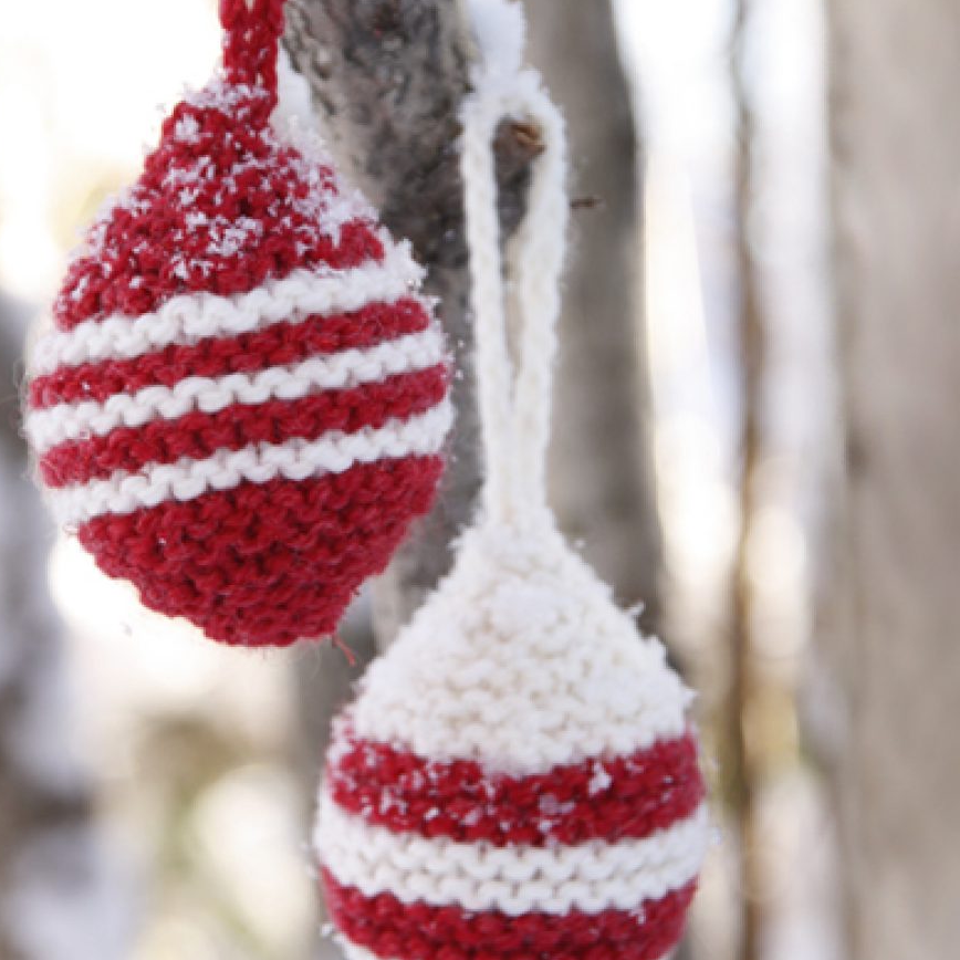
In camera coordinates, the white and red striped ornament at x=512, y=728 has a depth of 27.2 cm.
The depth at the white knitted hanging loop at x=523, y=290 is 28.4 cm.
The camera is separated from point x=323, y=533 by 24.4 cm.
From the look of it, point x=410, y=707 is 27.9 cm from the camera.
The range from the camera to point x=410, y=674 is 28.1 cm.
Looking through the camera, point x=621, y=781 is about 27.2 cm away.
